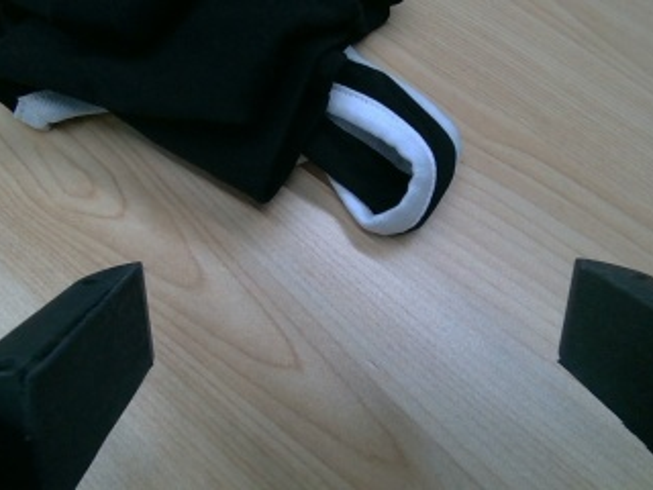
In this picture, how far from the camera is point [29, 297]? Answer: 12.9cm.
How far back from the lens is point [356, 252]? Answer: 15.2cm.
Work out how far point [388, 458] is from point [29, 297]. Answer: 11.5cm.
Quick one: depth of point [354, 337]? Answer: 13.8cm.
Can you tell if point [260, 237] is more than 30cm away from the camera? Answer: No.
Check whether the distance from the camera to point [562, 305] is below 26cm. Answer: Yes.
